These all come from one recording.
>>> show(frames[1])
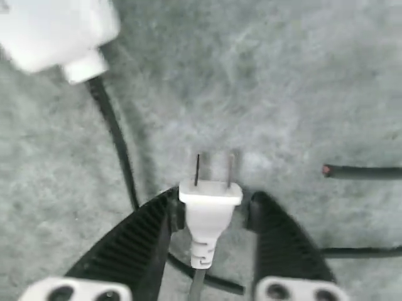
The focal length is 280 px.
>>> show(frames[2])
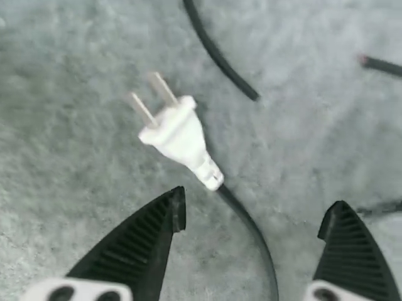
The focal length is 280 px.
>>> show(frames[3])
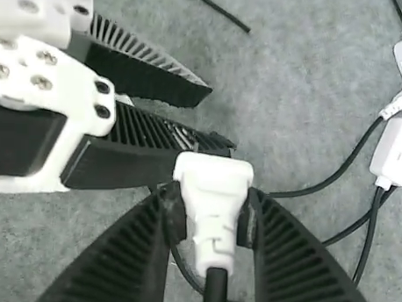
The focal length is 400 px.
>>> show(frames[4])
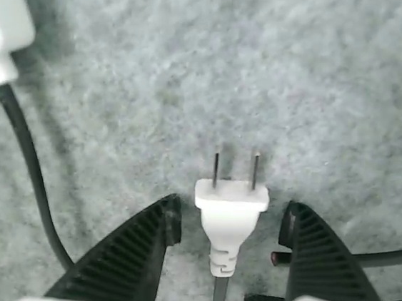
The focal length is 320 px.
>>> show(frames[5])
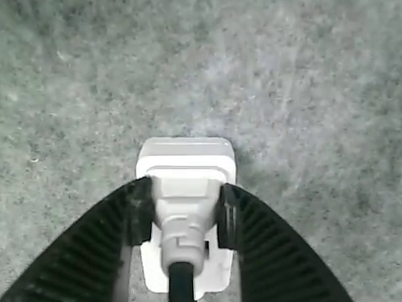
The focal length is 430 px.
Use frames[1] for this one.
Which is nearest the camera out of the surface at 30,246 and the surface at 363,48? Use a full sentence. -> Comparing how far the surface at 30,246 and the surface at 363,48 are from the camera, the nearer is the surface at 363,48.
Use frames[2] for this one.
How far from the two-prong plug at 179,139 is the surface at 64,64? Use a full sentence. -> distance from the surface at 64,64 to the two-prong plug at 179,139 is roughly 5.1 centimetres
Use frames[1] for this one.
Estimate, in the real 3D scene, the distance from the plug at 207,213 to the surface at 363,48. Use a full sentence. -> The segment joining the plug at 207,213 and the surface at 363,48 has a length of 8.5 centimetres.
